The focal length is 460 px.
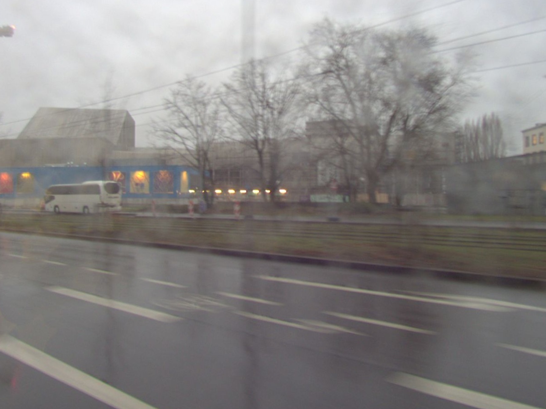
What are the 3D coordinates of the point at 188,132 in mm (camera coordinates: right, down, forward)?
(-8949, -7403, 47339)

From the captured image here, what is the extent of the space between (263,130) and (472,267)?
1383 inches

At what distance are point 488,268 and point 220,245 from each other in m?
6.61

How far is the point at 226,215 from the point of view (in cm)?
4538

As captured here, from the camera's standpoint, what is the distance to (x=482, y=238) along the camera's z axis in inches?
569

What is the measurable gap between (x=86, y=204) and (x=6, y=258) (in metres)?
41.1

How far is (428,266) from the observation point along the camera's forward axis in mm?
8404

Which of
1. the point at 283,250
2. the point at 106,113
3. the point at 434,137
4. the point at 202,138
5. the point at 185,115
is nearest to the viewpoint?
the point at 283,250

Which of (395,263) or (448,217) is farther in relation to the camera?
(448,217)

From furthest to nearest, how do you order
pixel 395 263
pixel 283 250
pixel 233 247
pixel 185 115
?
pixel 185 115 > pixel 233 247 > pixel 283 250 > pixel 395 263

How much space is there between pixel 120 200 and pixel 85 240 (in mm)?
36635

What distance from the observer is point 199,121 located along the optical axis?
155 ft

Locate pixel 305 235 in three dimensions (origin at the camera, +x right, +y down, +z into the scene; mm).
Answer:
(1136, 1063, 16351)

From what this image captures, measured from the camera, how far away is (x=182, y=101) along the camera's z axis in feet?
165

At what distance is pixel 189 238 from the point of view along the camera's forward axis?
48.4 ft

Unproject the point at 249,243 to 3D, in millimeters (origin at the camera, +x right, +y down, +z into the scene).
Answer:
(-690, 1086, 12960)

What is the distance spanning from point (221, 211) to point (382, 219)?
19.2 meters

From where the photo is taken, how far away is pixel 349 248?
1191 cm

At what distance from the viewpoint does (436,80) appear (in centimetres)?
926

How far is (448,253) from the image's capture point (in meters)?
9.85

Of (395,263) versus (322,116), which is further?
(322,116)

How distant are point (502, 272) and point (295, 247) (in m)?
5.74

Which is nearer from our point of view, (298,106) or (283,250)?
(283,250)
